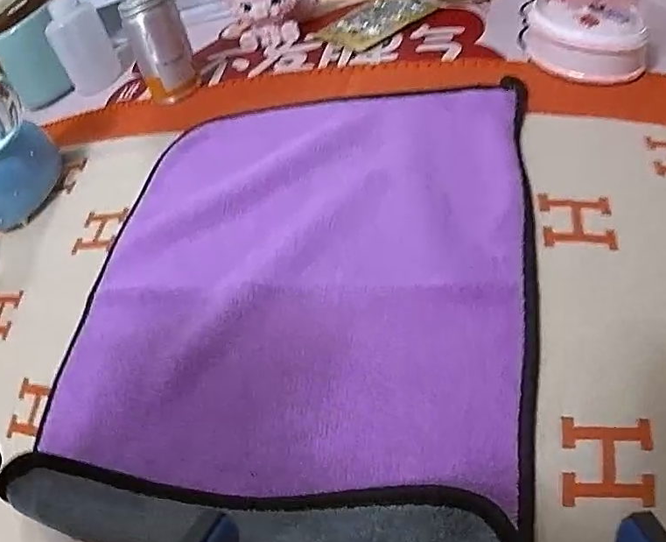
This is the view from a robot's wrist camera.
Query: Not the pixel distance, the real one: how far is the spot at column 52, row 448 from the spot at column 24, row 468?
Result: Around 3.7 cm
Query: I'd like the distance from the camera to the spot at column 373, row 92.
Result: Around 42.1 cm
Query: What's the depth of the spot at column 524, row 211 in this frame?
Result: Around 30.6 cm
